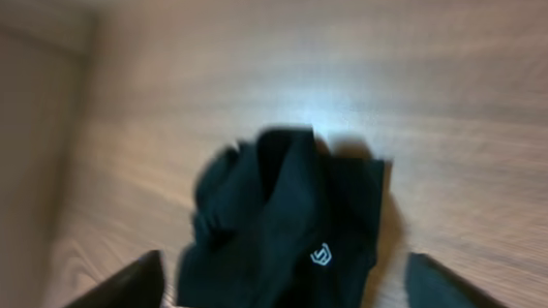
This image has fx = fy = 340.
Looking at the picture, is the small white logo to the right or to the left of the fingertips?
right
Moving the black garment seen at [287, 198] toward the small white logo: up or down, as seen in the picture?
down
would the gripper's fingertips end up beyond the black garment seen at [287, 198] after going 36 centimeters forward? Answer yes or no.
Yes.
